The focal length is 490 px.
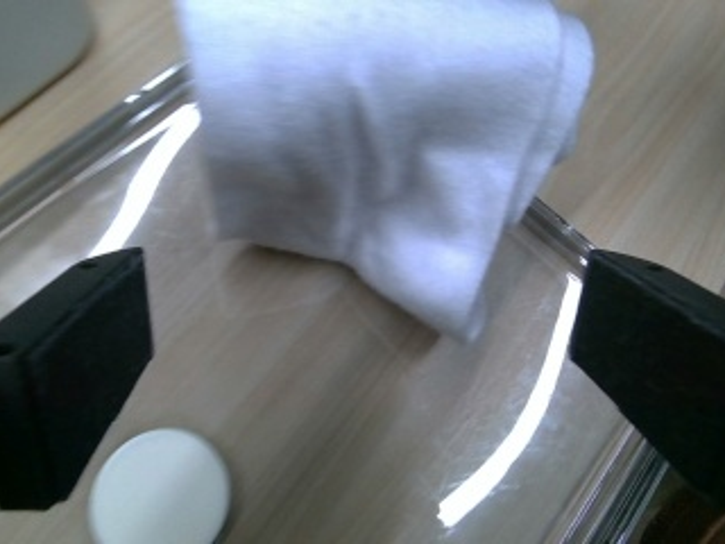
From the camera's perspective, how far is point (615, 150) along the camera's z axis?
0.647 ft

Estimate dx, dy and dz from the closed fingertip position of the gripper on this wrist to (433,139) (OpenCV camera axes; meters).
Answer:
(0.014, -0.032, 0.001)

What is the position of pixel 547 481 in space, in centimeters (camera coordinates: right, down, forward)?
(5.5, 6.3, 15.2)

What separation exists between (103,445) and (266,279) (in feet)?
0.218

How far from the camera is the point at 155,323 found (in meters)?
0.146

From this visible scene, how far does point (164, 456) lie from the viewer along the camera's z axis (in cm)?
13.0

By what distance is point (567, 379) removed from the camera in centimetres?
16.3

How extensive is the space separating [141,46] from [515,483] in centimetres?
19.5

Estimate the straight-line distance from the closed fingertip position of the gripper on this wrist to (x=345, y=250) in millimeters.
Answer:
30

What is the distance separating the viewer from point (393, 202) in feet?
0.407

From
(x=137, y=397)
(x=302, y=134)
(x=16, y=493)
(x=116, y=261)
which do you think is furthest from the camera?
(x=137, y=397)

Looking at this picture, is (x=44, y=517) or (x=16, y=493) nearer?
(x=16, y=493)

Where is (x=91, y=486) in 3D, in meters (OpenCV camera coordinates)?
(-0.074, 0.059, 0.129)

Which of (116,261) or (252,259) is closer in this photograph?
(116,261)

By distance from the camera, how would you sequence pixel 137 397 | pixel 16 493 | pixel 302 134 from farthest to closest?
pixel 137 397 → pixel 302 134 → pixel 16 493

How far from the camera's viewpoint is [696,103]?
0.213 m

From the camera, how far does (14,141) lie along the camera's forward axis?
0.511 feet

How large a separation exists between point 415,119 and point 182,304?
0.090m

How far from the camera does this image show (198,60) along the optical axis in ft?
0.323

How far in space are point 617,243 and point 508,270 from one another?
0.045 m

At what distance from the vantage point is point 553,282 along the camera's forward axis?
174mm

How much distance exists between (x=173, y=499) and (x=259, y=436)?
28mm

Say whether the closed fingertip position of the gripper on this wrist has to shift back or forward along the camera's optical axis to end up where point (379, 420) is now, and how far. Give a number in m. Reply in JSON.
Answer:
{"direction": "forward", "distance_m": 0.036}

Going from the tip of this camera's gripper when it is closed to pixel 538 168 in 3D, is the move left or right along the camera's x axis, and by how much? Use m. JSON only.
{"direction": "right", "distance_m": 0.039}

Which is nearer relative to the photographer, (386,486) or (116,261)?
(116,261)

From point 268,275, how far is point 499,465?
9.2cm

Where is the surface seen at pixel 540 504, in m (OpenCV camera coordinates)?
(0.053, 0.069, 0.149)
